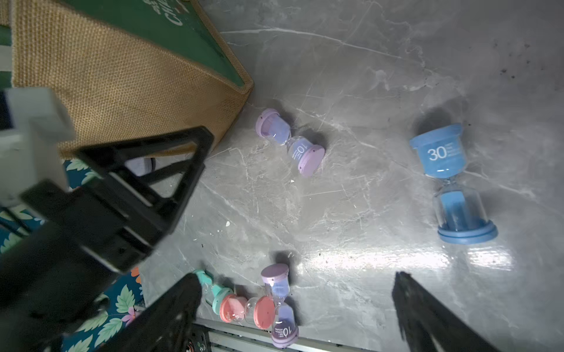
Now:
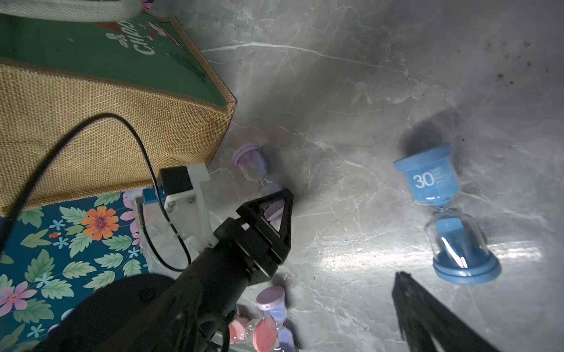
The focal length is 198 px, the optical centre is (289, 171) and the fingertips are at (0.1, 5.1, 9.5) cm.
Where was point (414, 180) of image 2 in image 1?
[428, 154]
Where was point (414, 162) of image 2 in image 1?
[429, 137]
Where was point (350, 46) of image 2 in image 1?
[373, 37]
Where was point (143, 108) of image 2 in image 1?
[171, 73]
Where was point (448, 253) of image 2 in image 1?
[452, 219]
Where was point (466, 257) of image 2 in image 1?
[467, 222]
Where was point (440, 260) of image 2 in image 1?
[444, 227]
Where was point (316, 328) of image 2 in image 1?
[317, 304]
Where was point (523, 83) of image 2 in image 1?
[522, 78]
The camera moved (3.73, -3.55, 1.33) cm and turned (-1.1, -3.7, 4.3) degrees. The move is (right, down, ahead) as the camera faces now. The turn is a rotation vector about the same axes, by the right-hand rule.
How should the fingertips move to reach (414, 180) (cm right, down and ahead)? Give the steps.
Match in image 1: (428, 154)
Lens distortion: small
Without the rotation = (428, 154) rotated by (1.1, 3.7, -4.3) degrees = (446, 138)
Shift in y = 138 − 180 = -42 px
Pixels from centre = 138 − 171 = -33 px
Depth = (focal length × move down − pixels from centre × move ahead) ÷ shift = (198 × (-3.55) − (-33) × 1.33) ÷ (-42) = (-702.9 − (-43.89)) ÷ (-42) = -659.01 ÷ (-42) = 15.7 cm
Right of the camera = (x − centre x) × depth ÷ focal length = (414 − 289) × 15.7 ÷ 198 = 9.9 cm
Down from the camera = (y − centre y) × depth ÷ focal length = (180 − 171) × 15.7 ÷ 198 = 0.7 cm
Offset = (right, down, depth) − fingertips = (9.9, 0.7, 15.7) − (0.1, 5.1, 9.5) = (9.8, -4.4, 6.2) cm
Between the fingers? no
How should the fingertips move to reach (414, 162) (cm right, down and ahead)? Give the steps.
Match in image 1: (429, 137)
Lens distortion: small
Without the rotation = (429, 137) rotated by (1.1, 3.7, -4.3) degrees = (446, 120)
Shift in y = 120 − 162 = -42 px
Pixels from centre = 120 − 171 = -51 px
Depth = (focal length × move down − pixels from centre × move ahead) ÷ shift = (198 × (-3.55) − (-51) × 1.33) ÷ (-42) = (-702.9 − (-67.83)) ÷ (-42) = -635.07 ÷ (-42) = 15.1 cm
Right of the camera = (x − centre x) × depth ÷ focal length = (414 − 289) × 15.1 ÷ 198 = 9.5 cm
Down from the camera = (y − centre y) × depth ÷ focal length = (162 − 171) × 15.1 ÷ 198 = -0.7 cm
Offset = (right, down, depth) − fingertips = (9.5, -0.7, 15.1) − (0.1, 5.1, 9.5) = (9.4, -5.8, 5.6) cm
Between the fingers? no
